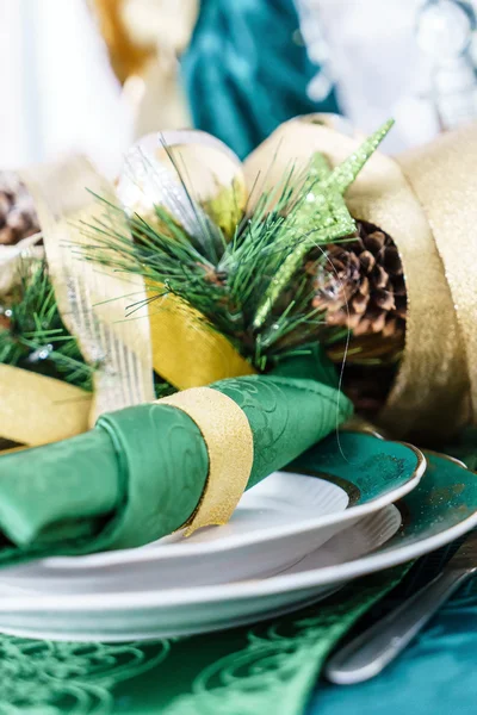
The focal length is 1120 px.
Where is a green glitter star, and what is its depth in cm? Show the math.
Pixel: (317, 215)
Opposite edges: (253, 324), (391, 119)
Apparent size = √((391 − 253)² + (324 − 119)²) = 247 px
Real size ≈ 10.2 cm
Depth = focal length × real size / apparent size = 1120 × 10.2 / 247 = 46.3 cm
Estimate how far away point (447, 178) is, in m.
0.491
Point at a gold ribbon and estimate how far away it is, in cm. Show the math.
Pixel: (93, 283)
Opposite edges: (57, 163), (129, 404)
Apparent size = √((129 − 57)² + (404 − 163)²) = 252 px
Real size ≈ 10.6 cm
Depth = focal length × real size / apparent size = 1120 × 10.6 / 252 = 47.1 cm
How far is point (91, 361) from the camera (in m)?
0.473
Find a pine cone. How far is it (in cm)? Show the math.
Pixel: (361, 284)
Opposite edges: (358, 222), (375, 334)
Apparent size = √((375 − 358)² + (334 − 222)²) = 113 px
Real size ≈ 4.9 cm
Depth = focal length × real size / apparent size = 1120 × 4.9 / 113 = 48.6 cm
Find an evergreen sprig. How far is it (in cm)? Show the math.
Pixel: (243, 263)
Opposite edges: (84, 256), (353, 230)
Apparent size = √((353 − 84)² + (256 − 230)²) = 270 px
Real size ≈ 11.4 cm
Depth = focal length × real size / apparent size = 1120 × 11.4 / 270 = 47.3 cm
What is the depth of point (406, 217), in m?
0.484
